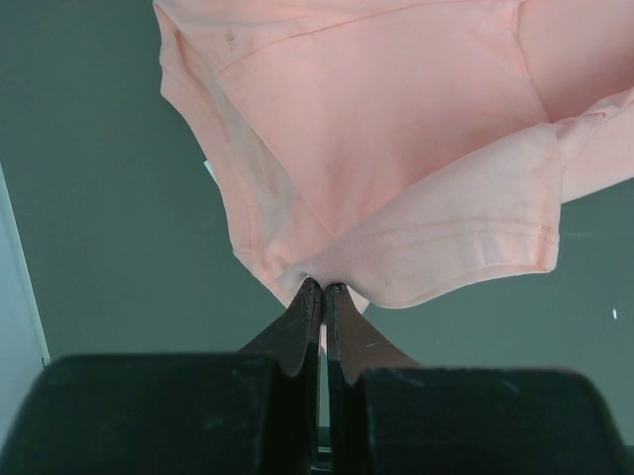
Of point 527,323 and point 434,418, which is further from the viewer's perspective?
point 527,323

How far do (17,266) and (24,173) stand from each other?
0.101 metres

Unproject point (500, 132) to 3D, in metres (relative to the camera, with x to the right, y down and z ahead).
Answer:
(0.132, -0.078, 0.283)

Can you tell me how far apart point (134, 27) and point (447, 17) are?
250 mm

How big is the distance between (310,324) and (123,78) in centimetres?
32.8

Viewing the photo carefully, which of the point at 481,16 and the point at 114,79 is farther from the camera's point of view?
the point at 114,79

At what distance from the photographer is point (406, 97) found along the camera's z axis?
286mm

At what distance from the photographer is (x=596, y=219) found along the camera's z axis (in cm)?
28.5

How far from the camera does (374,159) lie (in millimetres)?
301

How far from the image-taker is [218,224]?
344 millimetres

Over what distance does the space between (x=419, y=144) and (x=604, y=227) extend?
5.92 inches

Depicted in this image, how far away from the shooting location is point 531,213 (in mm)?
199

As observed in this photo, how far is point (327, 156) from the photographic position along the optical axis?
0.306 m

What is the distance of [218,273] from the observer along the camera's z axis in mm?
356

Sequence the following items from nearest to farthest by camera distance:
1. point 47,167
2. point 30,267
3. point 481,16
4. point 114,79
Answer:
point 481,16 → point 114,79 → point 47,167 → point 30,267

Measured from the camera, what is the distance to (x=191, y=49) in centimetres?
30.5

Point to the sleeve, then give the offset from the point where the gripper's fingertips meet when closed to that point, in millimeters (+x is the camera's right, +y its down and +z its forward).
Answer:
[475,248], offset (71, -14, 32)

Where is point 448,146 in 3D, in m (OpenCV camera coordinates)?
(0.095, -0.069, 0.292)
